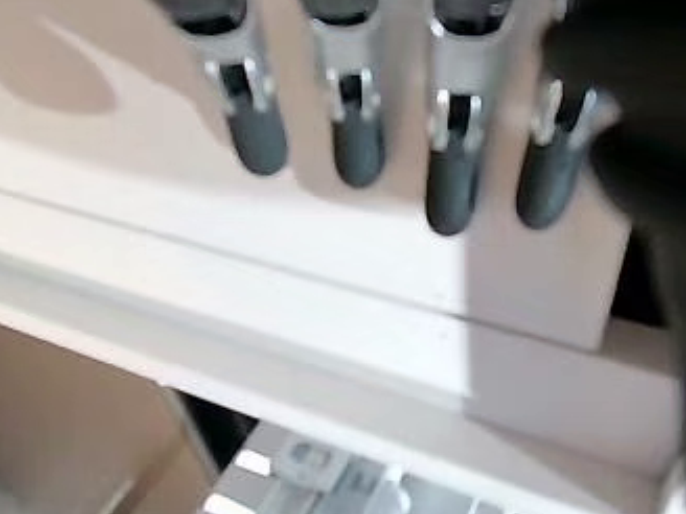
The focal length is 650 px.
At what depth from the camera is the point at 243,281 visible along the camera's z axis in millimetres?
249

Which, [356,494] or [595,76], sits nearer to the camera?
[595,76]

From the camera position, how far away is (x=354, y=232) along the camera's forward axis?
0.204m

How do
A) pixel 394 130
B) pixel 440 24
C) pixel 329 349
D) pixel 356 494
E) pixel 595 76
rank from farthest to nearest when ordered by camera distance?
pixel 356 494 → pixel 329 349 → pixel 394 130 → pixel 440 24 → pixel 595 76

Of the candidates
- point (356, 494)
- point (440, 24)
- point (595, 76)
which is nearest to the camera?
point (595, 76)

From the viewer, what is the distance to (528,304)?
184 millimetres

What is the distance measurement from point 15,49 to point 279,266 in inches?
4.08

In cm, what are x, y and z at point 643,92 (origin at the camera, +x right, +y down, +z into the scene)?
(2.6, -1.4, 5.7)

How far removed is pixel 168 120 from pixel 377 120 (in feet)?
0.265

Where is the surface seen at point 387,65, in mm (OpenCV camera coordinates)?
(11, -44, 164)

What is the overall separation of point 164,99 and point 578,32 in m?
0.171

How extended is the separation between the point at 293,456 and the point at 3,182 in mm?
182

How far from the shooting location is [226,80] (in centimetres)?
15.1

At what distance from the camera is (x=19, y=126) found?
261 millimetres

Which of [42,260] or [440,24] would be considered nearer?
[440,24]

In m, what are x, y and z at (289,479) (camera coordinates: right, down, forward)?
(-0.029, 0.119, 0.344)

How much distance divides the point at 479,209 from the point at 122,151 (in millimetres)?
128

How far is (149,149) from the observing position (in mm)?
232

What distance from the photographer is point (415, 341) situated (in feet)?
0.722

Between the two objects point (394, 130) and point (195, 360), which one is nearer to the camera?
point (394, 130)

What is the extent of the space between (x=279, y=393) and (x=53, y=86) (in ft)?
0.409

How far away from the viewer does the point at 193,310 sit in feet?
0.906

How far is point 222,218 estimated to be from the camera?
0.232m
